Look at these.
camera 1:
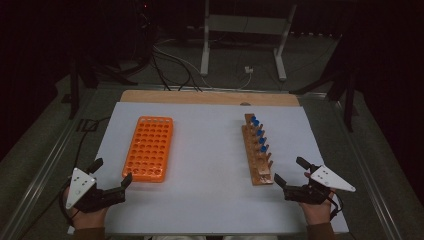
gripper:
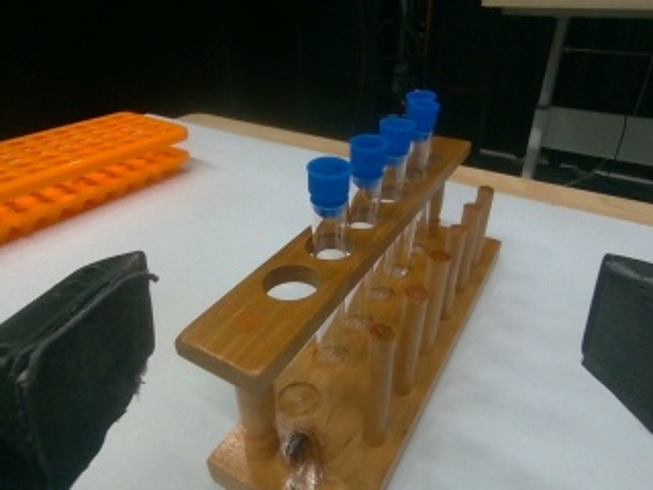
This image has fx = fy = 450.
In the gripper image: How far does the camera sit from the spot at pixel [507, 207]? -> approximately 40.4 cm
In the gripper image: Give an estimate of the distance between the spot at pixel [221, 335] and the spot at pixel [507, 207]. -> approximately 33.2 cm
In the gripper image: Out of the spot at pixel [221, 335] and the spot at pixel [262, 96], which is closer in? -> the spot at pixel [221, 335]
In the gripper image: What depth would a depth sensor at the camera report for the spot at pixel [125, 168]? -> approximately 44.0 cm
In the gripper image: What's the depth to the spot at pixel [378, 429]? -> approximately 18.1 cm
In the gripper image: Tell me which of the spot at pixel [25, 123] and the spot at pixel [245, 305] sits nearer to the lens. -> the spot at pixel [245, 305]
